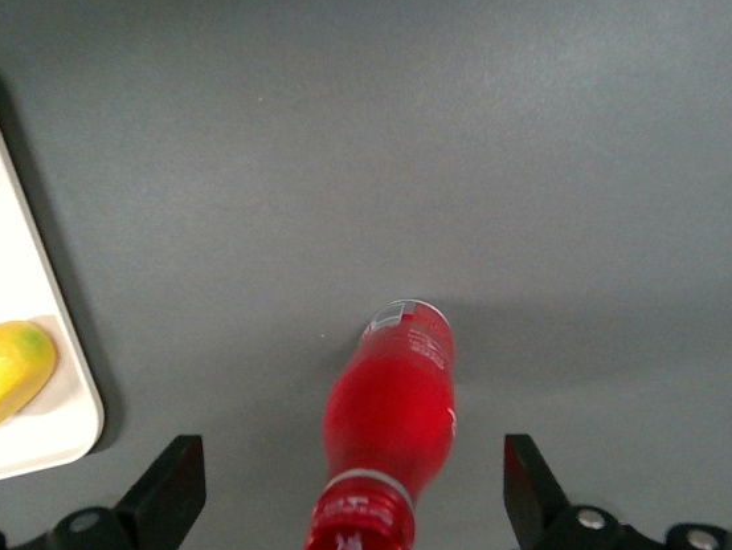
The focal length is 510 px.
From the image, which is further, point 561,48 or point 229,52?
point 229,52

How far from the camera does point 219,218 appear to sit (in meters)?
0.300

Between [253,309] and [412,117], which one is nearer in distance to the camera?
[412,117]

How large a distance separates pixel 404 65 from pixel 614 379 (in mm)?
214

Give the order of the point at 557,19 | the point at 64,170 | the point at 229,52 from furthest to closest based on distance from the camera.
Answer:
the point at 64,170 → the point at 229,52 → the point at 557,19

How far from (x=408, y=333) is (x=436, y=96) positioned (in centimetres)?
13.2

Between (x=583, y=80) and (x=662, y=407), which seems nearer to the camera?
(x=583, y=80)

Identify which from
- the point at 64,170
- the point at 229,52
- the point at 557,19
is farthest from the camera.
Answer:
the point at 64,170

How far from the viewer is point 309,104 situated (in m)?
0.284

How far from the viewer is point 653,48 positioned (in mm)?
259

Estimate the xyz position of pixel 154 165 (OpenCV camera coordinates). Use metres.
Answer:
(-0.123, -0.064, 0.299)

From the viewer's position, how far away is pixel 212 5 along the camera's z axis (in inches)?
11.07

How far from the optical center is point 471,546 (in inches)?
12.35

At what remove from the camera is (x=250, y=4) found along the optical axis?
0.915ft

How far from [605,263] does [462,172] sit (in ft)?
0.309

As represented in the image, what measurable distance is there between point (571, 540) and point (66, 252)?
1.045 ft

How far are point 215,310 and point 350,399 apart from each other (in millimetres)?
157

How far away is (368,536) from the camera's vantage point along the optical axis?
122 mm

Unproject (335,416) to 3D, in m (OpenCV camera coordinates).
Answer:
(-0.010, 0.049, 0.178)

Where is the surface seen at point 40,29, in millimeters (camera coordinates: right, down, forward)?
(-187, -141, 293)

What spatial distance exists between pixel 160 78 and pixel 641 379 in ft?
1.064

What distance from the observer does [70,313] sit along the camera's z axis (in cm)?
31.9

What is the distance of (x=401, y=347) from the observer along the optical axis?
0.693 feet
